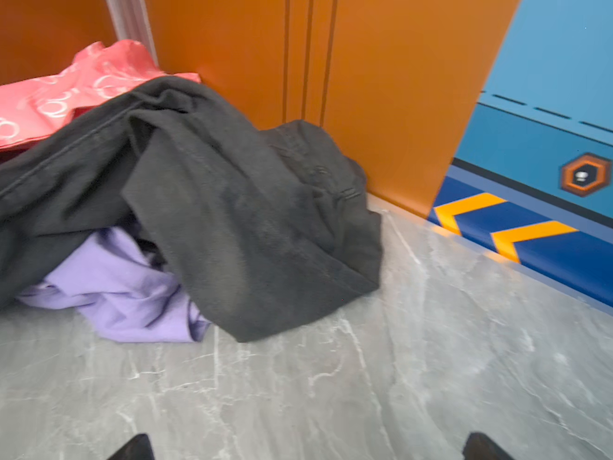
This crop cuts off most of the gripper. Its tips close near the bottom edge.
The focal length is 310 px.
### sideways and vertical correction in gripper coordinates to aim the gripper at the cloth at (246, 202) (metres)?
0.044 m to the left and 0.025 m up

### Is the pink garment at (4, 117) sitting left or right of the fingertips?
left

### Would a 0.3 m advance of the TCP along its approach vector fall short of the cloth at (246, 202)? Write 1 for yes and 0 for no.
0

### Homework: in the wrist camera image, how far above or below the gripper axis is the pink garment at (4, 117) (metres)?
0.075 m up

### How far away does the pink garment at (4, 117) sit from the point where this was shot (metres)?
0.300 m

